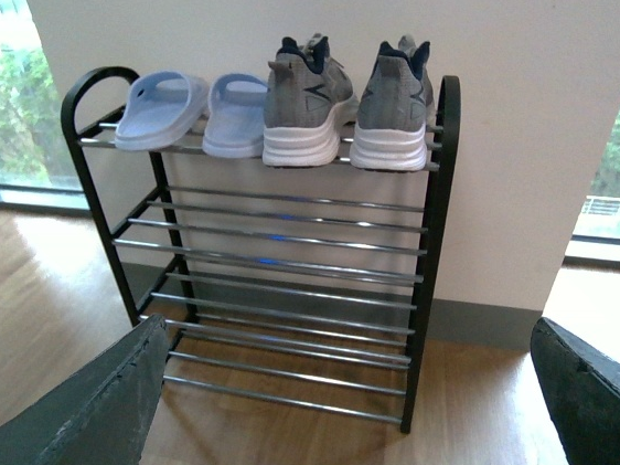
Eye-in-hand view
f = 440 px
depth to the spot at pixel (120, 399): 0.079 m.
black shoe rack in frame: Yes.
